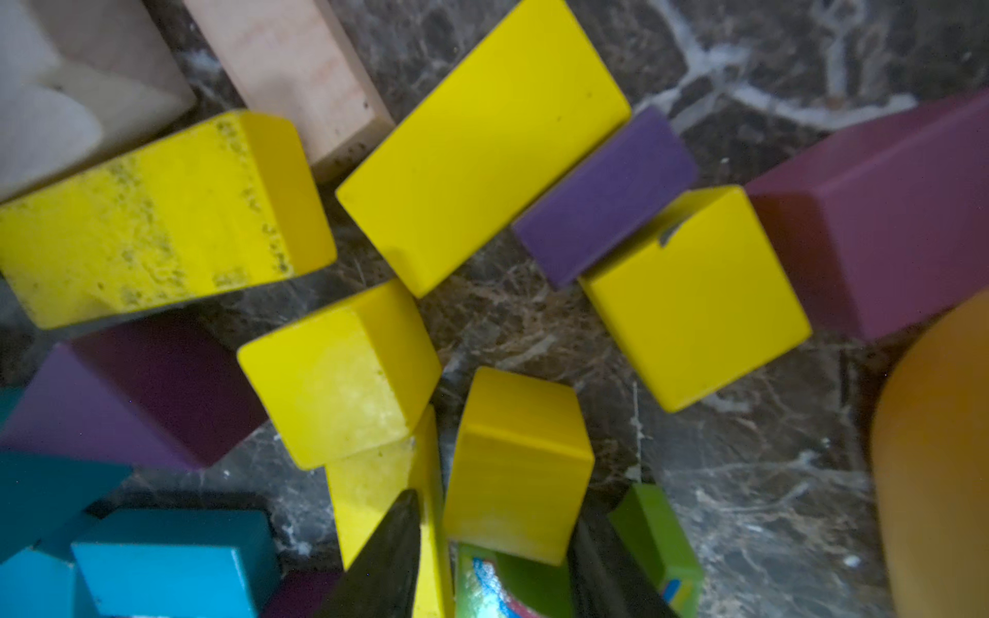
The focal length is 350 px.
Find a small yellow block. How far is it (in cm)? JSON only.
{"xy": [516, 460], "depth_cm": 7.8}
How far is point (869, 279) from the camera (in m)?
0.061
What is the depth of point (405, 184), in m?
0.077
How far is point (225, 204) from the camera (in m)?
0.069
